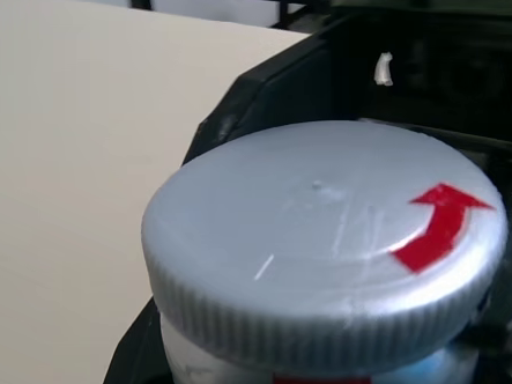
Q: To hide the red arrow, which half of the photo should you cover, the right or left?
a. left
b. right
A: b
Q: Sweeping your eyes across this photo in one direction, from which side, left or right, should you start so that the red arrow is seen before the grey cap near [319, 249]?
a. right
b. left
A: a
